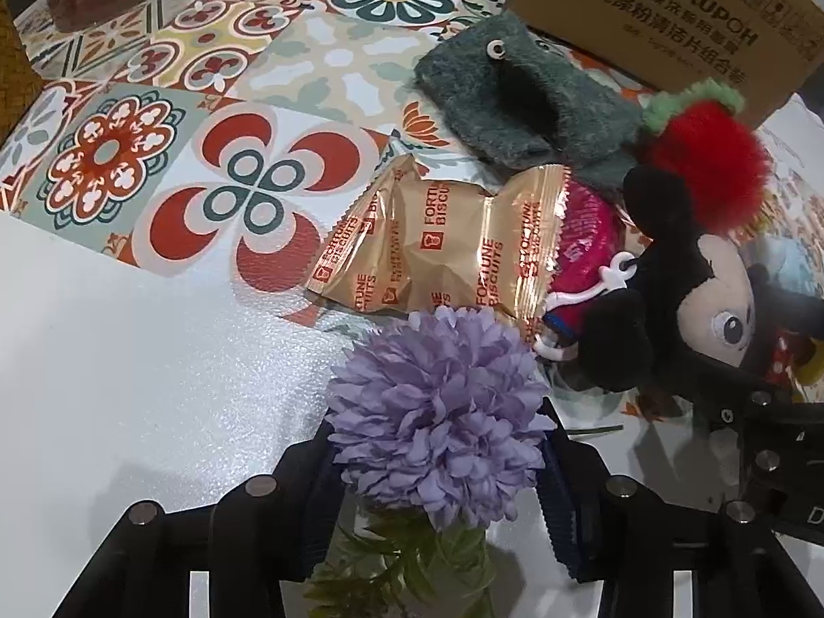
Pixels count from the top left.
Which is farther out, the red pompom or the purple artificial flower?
Between the red pompom and the purple artificial flower, the one lying at greater depth is the red pompom.
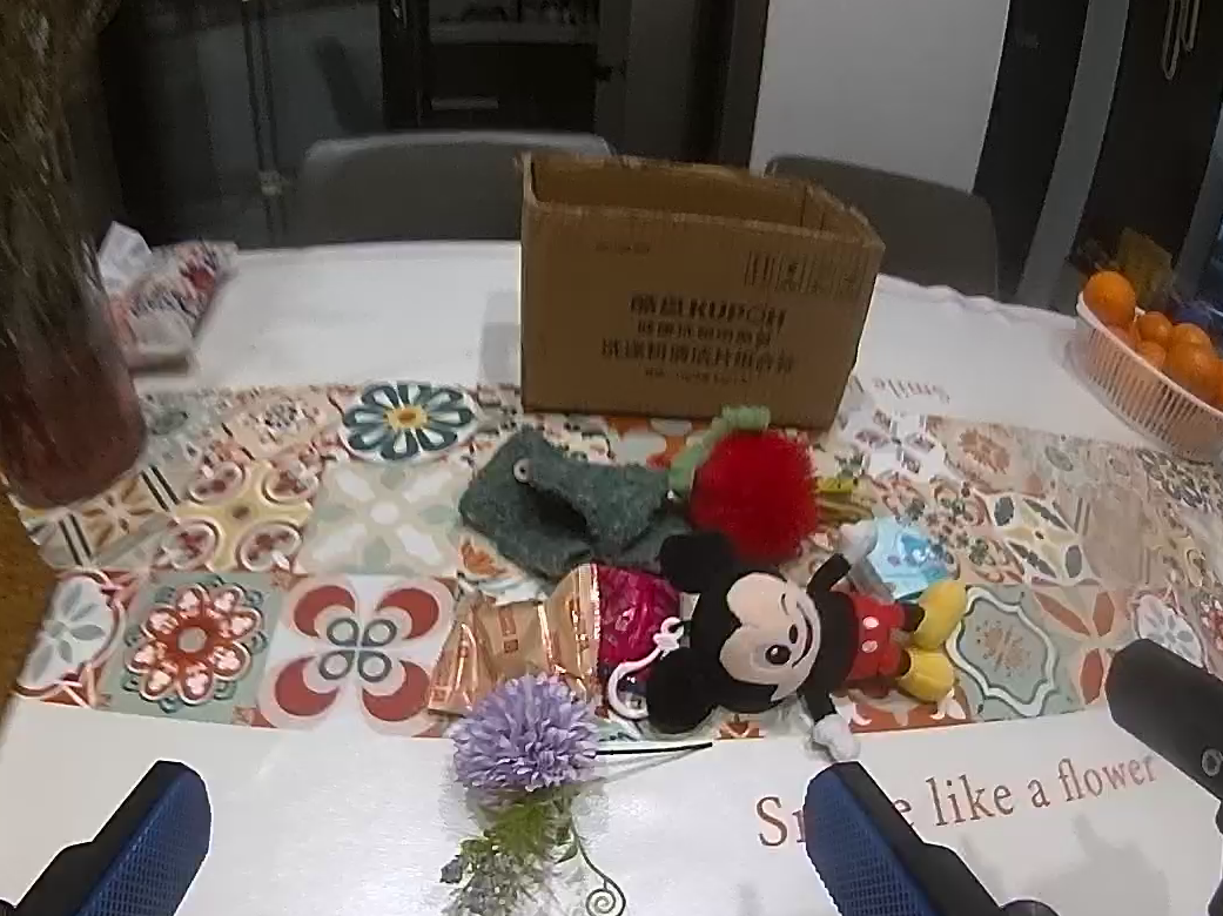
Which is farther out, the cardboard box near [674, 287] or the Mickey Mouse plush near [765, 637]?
Between the cardboard box near [674, 287] and the Mickey Mouse plush near [765, 637], the one lying at greater depth is the cardboard box.
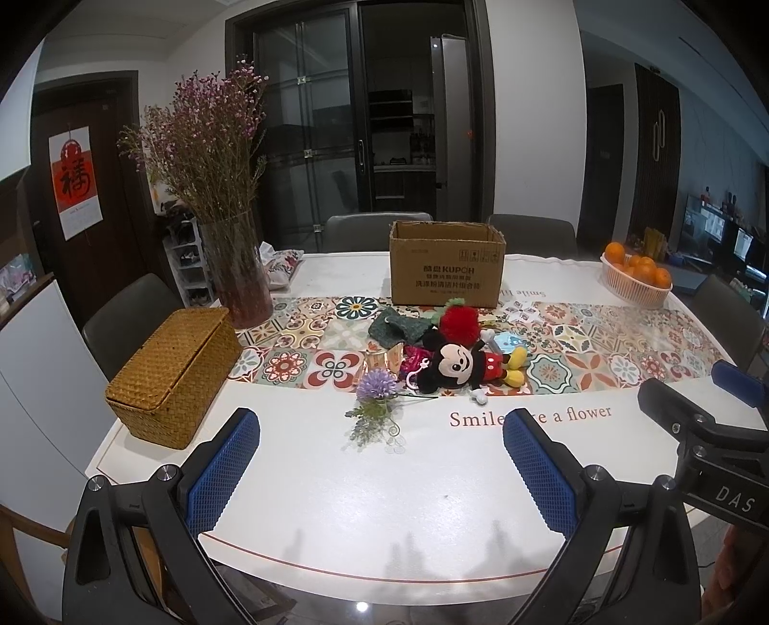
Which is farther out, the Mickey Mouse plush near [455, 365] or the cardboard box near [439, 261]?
Between the Mickey Mouse plush near [455, 365] and the cardboard box near [439, 261], the one lying at greater depth is the cardboard box.
